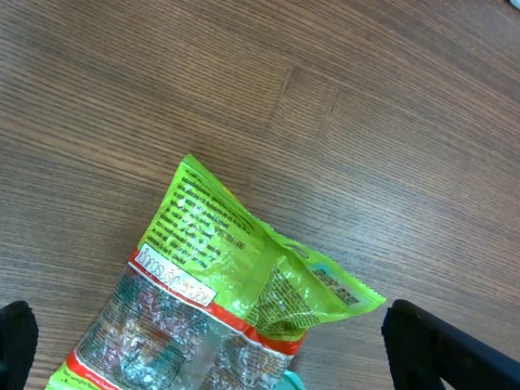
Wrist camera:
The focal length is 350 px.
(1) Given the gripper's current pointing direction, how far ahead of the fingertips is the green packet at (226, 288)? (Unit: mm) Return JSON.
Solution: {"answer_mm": 78}
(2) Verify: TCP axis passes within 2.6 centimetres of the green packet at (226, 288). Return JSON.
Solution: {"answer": false}
